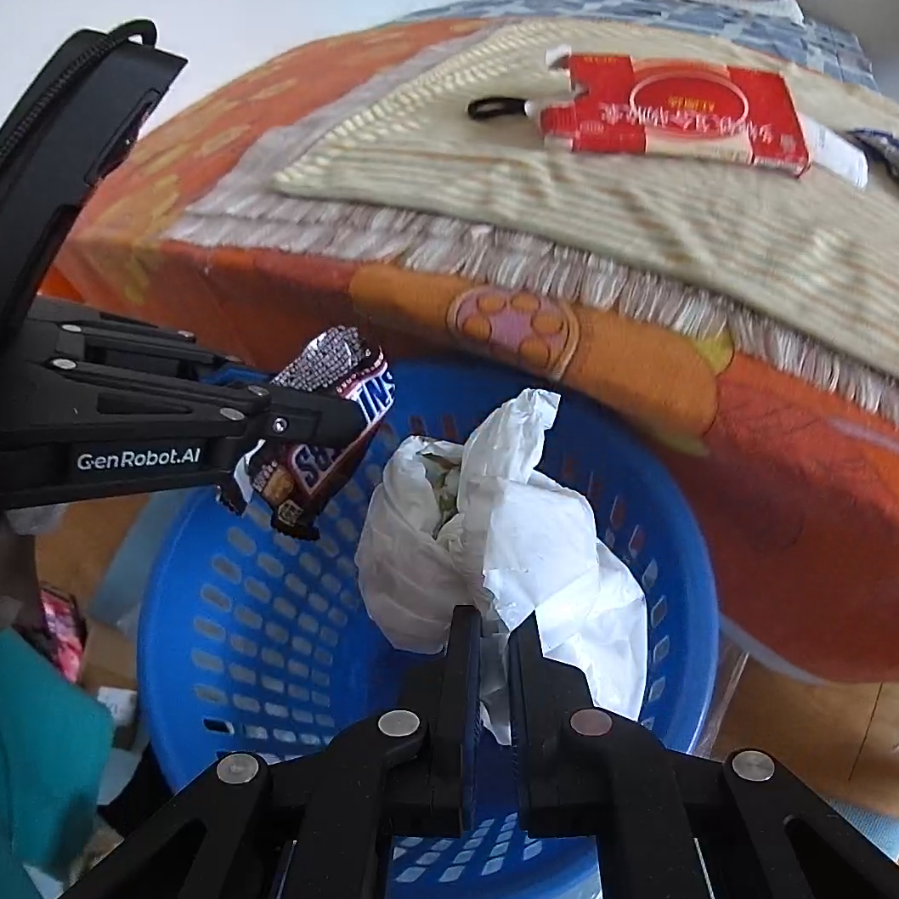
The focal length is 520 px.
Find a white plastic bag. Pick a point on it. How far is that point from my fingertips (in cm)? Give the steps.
Where the fingertips would meet: pixel (496, 630), depth: about 12.9 cm
White plastic bag: pixel (520, 548), depth: about 12.2 cm
Forward = object depth - fingertip depth = 12.2 - 12.9 = -0.7 cm
Right of the fingertips: about 0.6 cm
Down from the fingertips: about -2.2 cm
Distance = sqrt(forward^2 + right^2 + down^2) = sqrt((-0.7)^2 + 0.6^2 + (-2.2)^2) = 2.4 cm
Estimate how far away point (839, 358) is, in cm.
16.9
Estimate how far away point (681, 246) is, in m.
0.195
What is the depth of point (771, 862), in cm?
4.6
